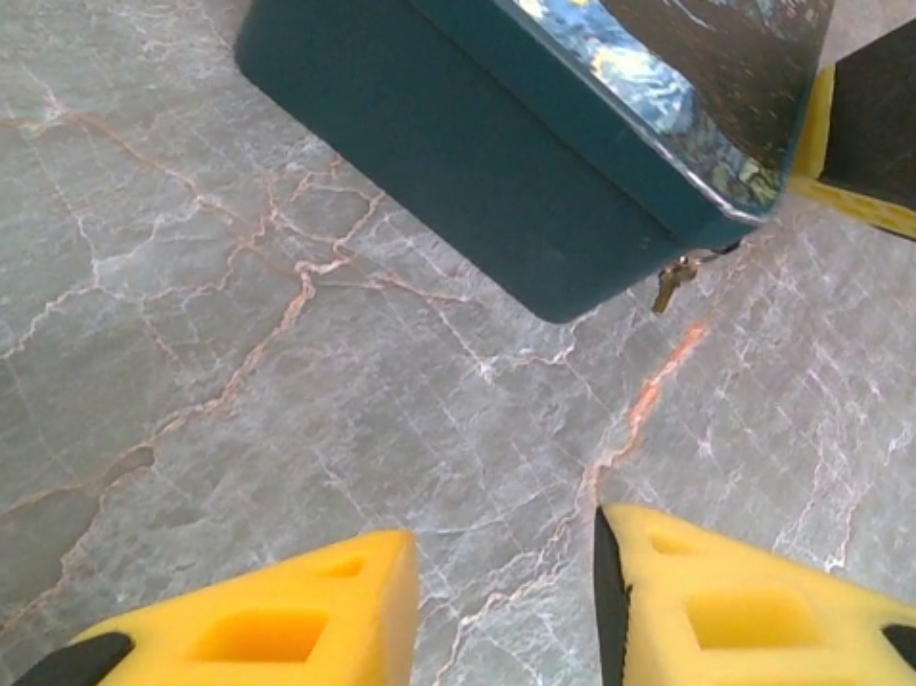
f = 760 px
[INFO] Hand cam up/down from the gripper's centerline for the tin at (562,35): Up.
[INFO] the tin offset left or right of the jaws: 11 mm to the right.
